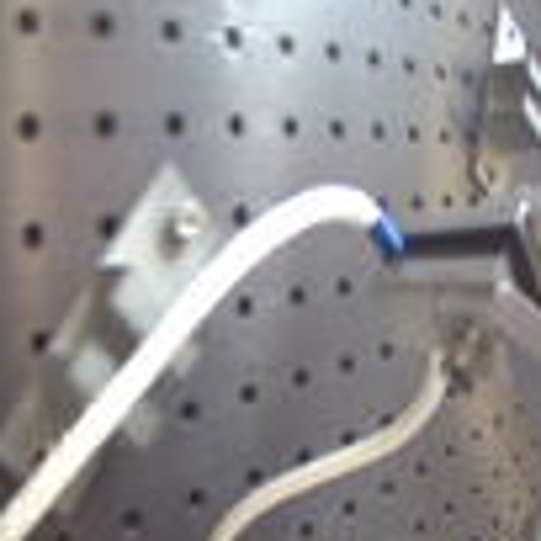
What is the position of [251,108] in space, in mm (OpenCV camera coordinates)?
(-7, -44, 201)

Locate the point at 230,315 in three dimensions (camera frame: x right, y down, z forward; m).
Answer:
(-0.014, 0.012, 0.198)

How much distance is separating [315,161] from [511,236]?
11.8 cm

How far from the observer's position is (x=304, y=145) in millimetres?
216

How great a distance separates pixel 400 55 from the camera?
0.249m

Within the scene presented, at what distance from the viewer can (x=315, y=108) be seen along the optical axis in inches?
8.62

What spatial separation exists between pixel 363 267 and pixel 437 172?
2.48 inches

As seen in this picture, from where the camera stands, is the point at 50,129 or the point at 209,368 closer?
the point at 50,129

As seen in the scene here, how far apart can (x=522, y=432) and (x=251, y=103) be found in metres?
0.243

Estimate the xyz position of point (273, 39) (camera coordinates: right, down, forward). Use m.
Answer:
(0.001, -0.066, 0.206)

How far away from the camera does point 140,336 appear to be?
0.491 feet

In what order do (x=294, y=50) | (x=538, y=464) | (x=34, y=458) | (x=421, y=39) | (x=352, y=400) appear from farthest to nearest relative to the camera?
1. (x=538, y=464)
2. (x=421, y=39)
3. (x=352, y=400)
4. (x=294, y=50)
5. (x=34, y=458)

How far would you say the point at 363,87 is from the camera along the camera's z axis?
234 mm

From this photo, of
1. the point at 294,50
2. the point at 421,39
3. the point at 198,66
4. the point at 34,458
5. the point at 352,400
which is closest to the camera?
the point at 34,458

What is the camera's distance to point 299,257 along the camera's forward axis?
0.216 m

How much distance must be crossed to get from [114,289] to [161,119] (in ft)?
0.180

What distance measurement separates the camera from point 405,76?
251 millimetres

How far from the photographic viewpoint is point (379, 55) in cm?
24.1

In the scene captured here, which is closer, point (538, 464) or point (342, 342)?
point (342, 342)

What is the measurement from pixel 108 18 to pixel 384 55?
127 millimetres

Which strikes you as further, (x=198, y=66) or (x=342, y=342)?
(x=342, y=342)

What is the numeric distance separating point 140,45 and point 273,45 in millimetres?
55

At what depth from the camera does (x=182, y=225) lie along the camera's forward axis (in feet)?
0.584
